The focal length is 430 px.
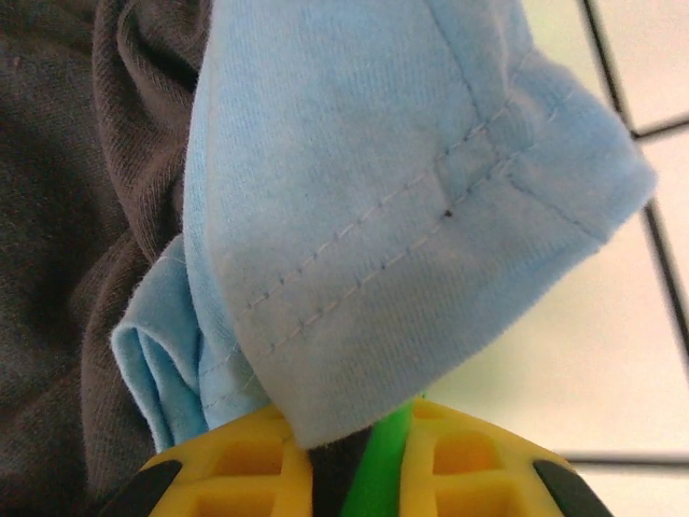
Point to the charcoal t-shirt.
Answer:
(65,215)

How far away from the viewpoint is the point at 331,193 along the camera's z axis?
0.07 metres

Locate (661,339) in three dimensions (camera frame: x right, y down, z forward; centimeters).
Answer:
(9.6, 2.4, 12.7)

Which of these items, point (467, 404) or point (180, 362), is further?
point (467, 404)

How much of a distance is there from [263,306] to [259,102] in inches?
1.39

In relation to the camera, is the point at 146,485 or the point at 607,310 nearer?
the point at 146,485

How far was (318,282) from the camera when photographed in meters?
0.07

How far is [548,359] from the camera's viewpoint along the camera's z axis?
0.14 m

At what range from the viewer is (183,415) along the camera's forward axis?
8.9 centimetres

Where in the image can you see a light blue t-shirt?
(377,194)

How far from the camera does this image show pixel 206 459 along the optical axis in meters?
0.07

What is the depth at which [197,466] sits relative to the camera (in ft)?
0.21

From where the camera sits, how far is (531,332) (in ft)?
0.48

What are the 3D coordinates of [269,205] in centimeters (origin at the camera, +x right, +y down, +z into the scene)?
(-1.2, -1.0, 7.3)

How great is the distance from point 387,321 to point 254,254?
1.00 inches

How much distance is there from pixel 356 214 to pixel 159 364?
5.4 cm

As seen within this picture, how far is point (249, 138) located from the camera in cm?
7.4

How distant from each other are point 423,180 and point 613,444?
116mm

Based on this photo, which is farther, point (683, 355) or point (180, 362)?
point (683, 355)
